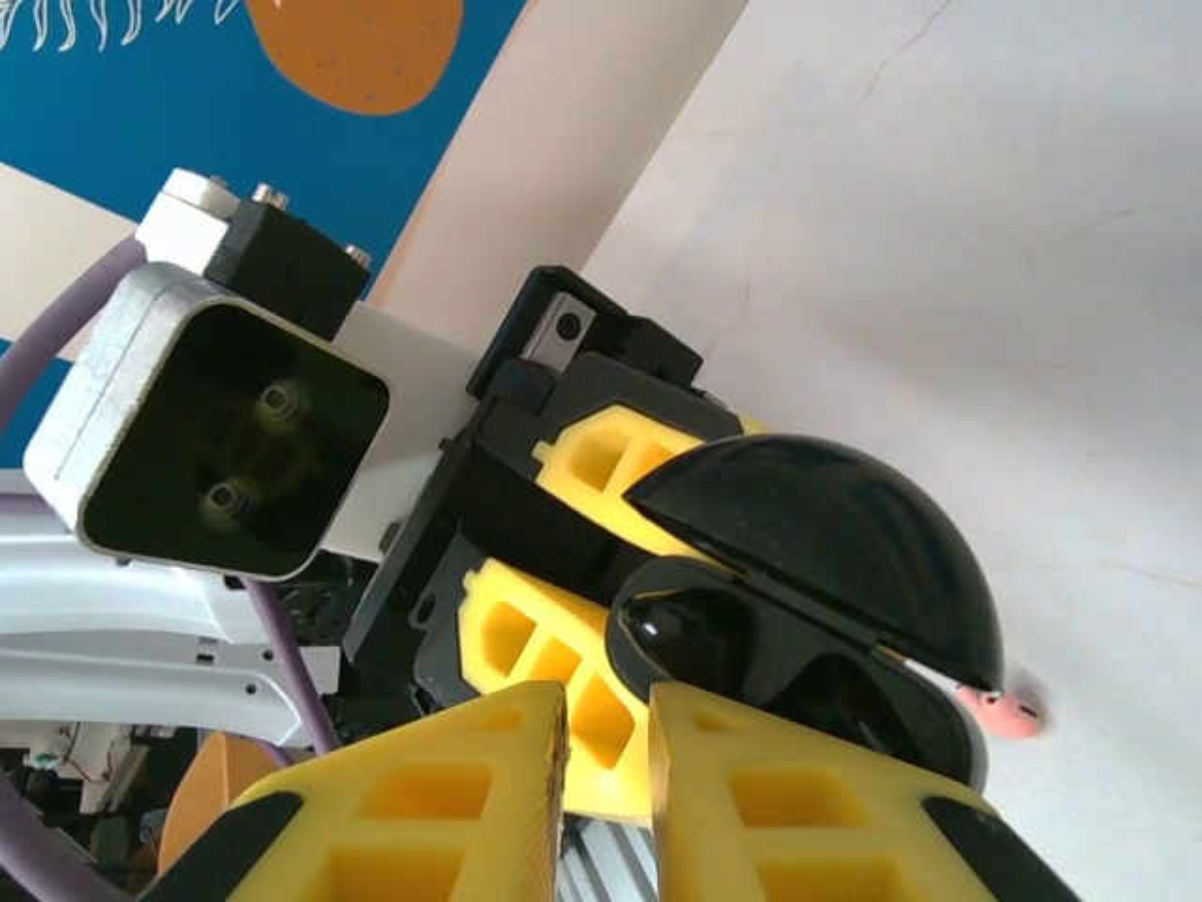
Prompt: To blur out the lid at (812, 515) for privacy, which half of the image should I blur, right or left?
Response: right

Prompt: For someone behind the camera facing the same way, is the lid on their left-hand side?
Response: no

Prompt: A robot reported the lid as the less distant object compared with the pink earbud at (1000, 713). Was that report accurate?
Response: yes

